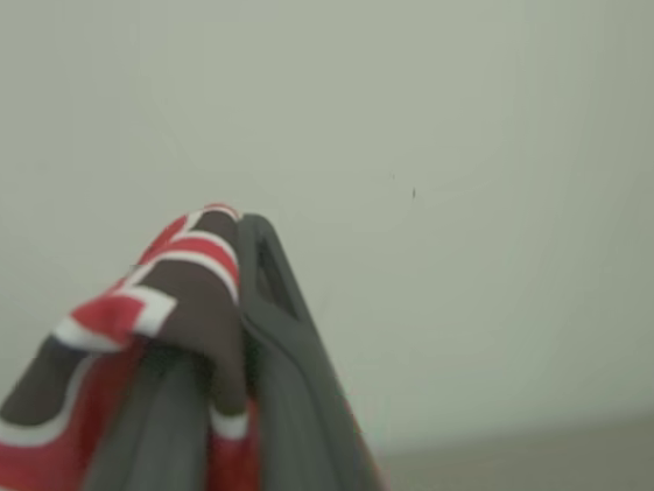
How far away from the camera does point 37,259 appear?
423mm

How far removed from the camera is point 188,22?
0.42m

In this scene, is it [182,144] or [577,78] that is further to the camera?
[577,78]

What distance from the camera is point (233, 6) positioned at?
0.43 metres

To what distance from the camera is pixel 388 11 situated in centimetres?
48.9

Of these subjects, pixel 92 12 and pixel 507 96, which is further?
pixel 507 96

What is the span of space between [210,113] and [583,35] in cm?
35.8

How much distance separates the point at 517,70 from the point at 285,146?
22.9cm

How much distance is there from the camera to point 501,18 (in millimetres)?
537

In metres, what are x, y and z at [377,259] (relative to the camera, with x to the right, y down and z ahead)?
(0.046, 0.012, 0.567)

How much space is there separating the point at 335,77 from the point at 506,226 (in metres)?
0.24

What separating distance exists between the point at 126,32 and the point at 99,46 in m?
0.02

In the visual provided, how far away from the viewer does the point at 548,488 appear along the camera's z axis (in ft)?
1.71

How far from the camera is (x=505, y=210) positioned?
2.010ft

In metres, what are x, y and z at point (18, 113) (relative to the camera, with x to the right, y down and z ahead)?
(-0.227, -0.099, 0.392)

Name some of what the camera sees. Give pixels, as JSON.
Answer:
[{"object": "jersey", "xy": [65, 428]}]

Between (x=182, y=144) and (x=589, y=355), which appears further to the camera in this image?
(x=589, y=355)

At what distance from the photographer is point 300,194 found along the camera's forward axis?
0.51m
